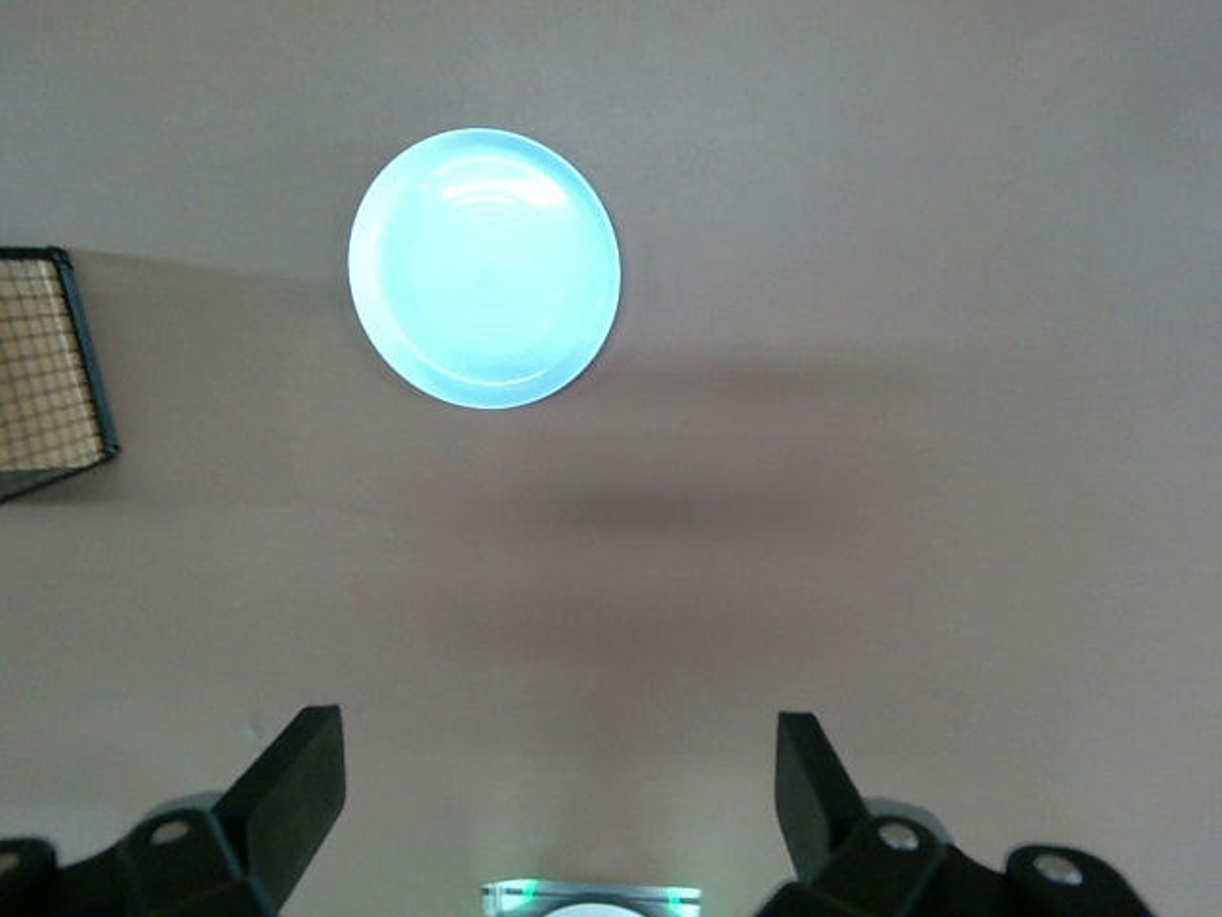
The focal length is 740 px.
> What's the minimum gripper opening that fits around the light-blue plate? Use cm. A rough figure will do. Answer in JSON.
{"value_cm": 19}
